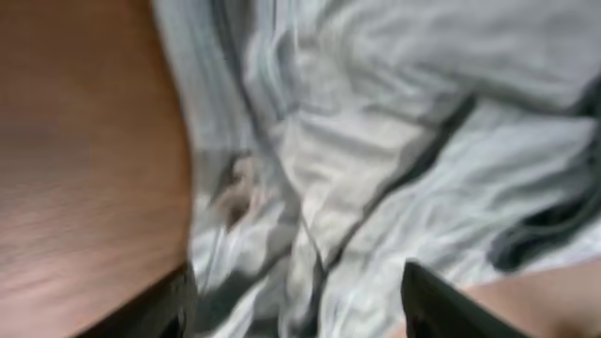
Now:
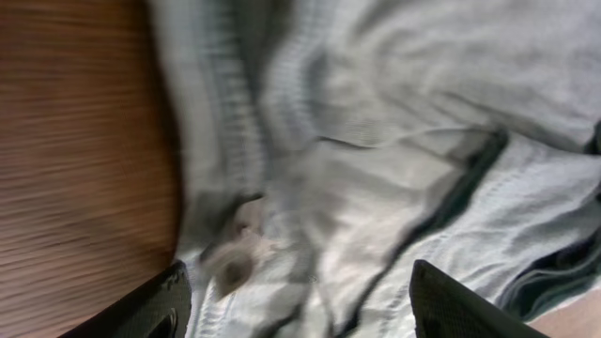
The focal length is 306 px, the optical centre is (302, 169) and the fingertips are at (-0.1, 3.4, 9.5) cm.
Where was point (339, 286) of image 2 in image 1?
[323, 230]
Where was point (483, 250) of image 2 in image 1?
[462, 206]
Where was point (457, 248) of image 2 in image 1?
[435, 202]
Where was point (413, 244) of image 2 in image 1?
[389, 196]
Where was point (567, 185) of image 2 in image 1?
[548, 147]
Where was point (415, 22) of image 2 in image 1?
[377, 5]
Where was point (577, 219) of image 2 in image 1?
[563, 179]
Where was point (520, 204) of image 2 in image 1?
[499, 164]
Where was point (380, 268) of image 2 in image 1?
[360, 216]
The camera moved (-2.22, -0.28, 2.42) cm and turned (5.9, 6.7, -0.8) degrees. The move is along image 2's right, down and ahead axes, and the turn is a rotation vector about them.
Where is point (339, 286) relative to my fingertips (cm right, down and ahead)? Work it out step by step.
Match in image 1: (323, 230)
Lens distortion: small
Without the rotation = (323, 230) rotated by (-5.9, -6.7, 0.8) degrees = (286, 264)
Parallax in x = 286 - 339 = -53 px
Pixels from centre = 286 - 302 = -16 px
Depth = (focal length × move right - pixels from centre × move ahead) / parallax = (306 × (-2.22) - (-16) × 2.42) / (-53) = (-679.32 - (-38.72)) / (-53) = -640.6 / (-53) = 12.1 cm
Right of the camera = (x - centre x) × depth / focal length = (339 - 302) × 12.1 / 306 = 1.5 cm
Down from the camera = (y - centre y) × depth / focal length = (286 - 169) × 12.1 / 306 = 4.6 cm
Offset = (right, down, depth) - fingertips = (1.5, 4.6, 12.1) - (-0.1, 3.4, 9.5) = (1.6, 1.2, 2.6) cm
Between the fingers? no
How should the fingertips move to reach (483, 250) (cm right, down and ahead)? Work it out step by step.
Match in image 1: (462, 206)
Lens distortion: small
Without the rotation = (462, 206) rotated by (-5.9, -6.7, 0.8) degrees = (420, 238)
Parallax in x = 420 - 483 = -63 px
Pixels from centre = 420 - 302 = 118 px
Depth = (focal length × move right - pixels from centre × move ahead) / parallax = (306 × (-2.22) - 118 × 2.42) / (-63) = (-679.32 - 285.56) / (-63) = -964.88 / (-63) = 15.3 cm
Right of the camera ≈ 9.2 cm
Down from the camera ≈ 4.1 cm
Offset = (right, down, depth) - fingertips = (9.2, 4.1, 15.3) - (-0.1, 3.4, 9.5) = (9.3, 0.7, 5.8) cm
Between the fingers? no
